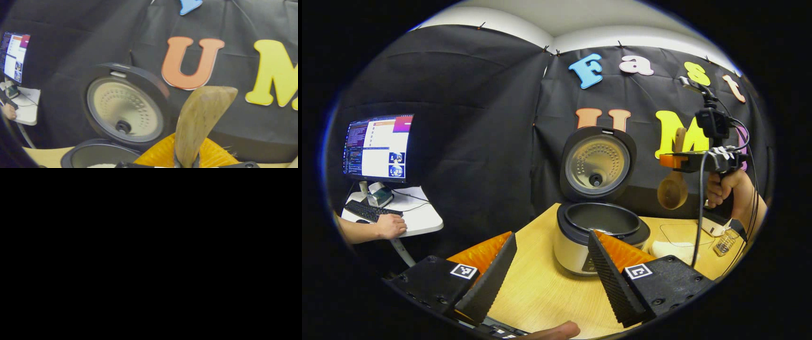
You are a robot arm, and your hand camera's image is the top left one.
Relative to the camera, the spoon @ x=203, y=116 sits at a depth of 76 millimeters.
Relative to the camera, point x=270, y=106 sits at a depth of 336 millimeters.
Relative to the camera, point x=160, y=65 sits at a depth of 709 millimeters.
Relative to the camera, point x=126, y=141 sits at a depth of 332 millimeters.
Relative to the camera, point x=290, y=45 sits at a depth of 280 millimeters.
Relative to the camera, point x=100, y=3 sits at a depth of 879 millimeters.
